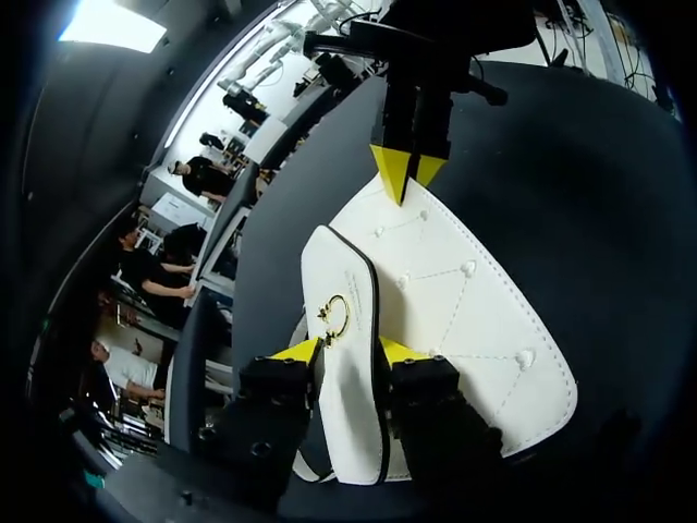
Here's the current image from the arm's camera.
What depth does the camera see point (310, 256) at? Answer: 20.1 centimetres
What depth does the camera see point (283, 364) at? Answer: 8.3 centimetres
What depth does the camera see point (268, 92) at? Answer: 404.6 centimetres
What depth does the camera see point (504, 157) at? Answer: 16.0 centimetres
